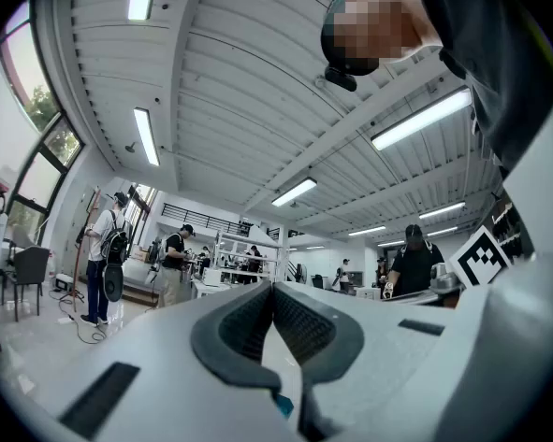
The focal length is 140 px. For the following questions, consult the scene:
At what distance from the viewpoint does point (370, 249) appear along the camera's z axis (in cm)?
460.1

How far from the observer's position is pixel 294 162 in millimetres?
2178

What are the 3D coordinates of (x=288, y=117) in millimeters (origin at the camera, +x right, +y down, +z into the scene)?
(162, -1282, 1490)

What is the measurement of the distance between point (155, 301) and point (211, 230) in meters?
3.946

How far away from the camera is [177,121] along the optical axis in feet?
4.799

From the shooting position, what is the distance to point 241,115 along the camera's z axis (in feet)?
4.845

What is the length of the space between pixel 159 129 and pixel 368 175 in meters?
3.676

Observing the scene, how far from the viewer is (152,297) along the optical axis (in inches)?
84.94

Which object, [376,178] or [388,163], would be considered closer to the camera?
[388,163]

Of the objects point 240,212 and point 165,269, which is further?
point 240,212

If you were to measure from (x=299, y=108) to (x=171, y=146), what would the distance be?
1973 mm

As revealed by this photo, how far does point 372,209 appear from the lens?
11.602 ft

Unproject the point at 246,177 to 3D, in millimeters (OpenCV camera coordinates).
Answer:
(-619, -914, 2795)

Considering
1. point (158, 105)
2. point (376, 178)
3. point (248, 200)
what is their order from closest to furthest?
point (158, 105) → point (376, 178) → point (248, 200)

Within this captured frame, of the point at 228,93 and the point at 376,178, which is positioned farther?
the point at 376,178

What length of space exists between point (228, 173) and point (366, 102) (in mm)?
2486

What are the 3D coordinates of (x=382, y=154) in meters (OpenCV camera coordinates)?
(1.667, -1.018, 1.790)

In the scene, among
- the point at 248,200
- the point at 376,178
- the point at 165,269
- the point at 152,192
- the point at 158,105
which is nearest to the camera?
the point at 158,105

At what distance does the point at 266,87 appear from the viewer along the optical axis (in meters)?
1.140

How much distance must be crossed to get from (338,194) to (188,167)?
11.049 ft

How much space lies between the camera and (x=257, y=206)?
4077 millimetres

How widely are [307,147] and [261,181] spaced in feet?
4.281

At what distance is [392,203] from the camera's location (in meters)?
3.082
